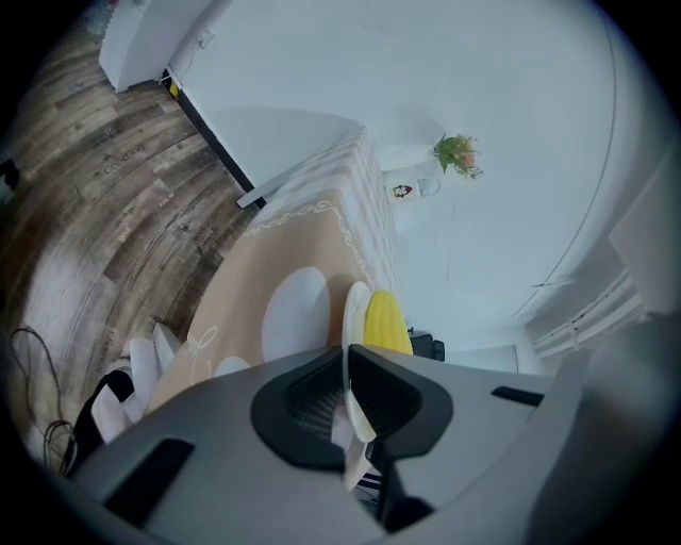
Operator: Between the surface at (203, 284) and the surface at (316, 284), what's closest to the camera?
Robot: surface at (316, 284)
Operator: Give me the range from the camera to the surface at (325, 125). Use centimetres. Round it. Leave out the unit.
Robot: 50
Operator: I'd like to know the distance between the surface at (347, 342) and the surface at (250, 184). Use centimetres. Round it. Leave out the unit.
Robot: 94
